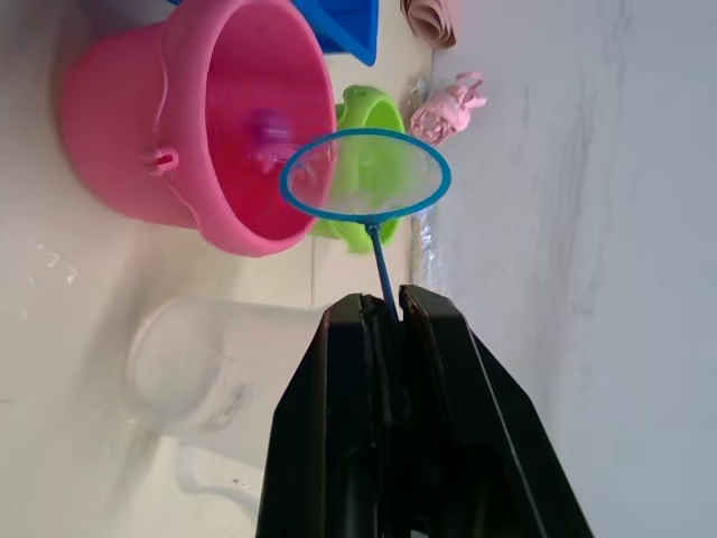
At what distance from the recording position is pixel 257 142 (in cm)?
24.9

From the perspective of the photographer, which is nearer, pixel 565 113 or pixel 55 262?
pixel 55 262

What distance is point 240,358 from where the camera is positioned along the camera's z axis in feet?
0.81

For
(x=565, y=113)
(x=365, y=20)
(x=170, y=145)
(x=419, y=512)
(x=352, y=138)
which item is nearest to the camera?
(x=419, y=512)

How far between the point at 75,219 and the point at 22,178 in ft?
0.10

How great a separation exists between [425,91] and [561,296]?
409 millimetres

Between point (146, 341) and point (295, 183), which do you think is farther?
point (146, 341)

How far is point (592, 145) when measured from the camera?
0.70m

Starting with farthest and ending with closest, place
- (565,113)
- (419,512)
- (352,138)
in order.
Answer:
(565,113) > (352,138) > (419,512)

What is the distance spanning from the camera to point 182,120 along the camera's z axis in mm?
154

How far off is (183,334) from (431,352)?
229 millimetres

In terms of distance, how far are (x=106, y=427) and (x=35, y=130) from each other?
0.16 meters

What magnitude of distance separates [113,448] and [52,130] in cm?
17.8

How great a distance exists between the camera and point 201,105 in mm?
155

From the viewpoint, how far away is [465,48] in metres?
0.74

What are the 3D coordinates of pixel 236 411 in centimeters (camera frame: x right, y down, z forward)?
(-6.3, 7.5, 23.1)

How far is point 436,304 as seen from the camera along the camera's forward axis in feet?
0.26

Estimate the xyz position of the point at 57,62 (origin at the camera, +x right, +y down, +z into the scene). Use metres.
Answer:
(-0.135, -0.093, 0.199)

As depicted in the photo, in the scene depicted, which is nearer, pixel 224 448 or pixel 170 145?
pixel 170 145

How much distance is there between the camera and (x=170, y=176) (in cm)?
16.0

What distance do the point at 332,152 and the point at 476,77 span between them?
0.59 meters

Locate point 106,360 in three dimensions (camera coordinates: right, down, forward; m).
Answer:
(-0.140, 0.052, 0.247)

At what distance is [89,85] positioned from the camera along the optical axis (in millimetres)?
181
